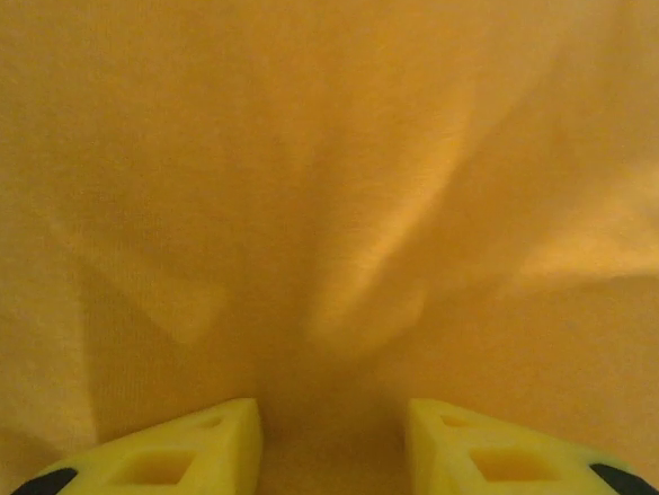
- Any idea how far the spot at (228, 170) is from the spot at (573, 422) (millimetres)? Answer in a sentence.
- As the crow flies, the spot at (228, 170) to the spot at (573, 422) is 103mm.
- Any idea how far the spot at (133, 265) is from the spot at (376, 253) (millimetres)? Answer in a sentence.
- As the crow flies, the spot at (133, 265) to the spot at (376, 253) is 47mm.
- Any idea how far the spot at (229, 301) is from the spot at (399, 178) (millimetres)? Answer in a sentence.
- As the crow flies, the spot at (229, 301) to the spot at (399, 178) is 41mm.
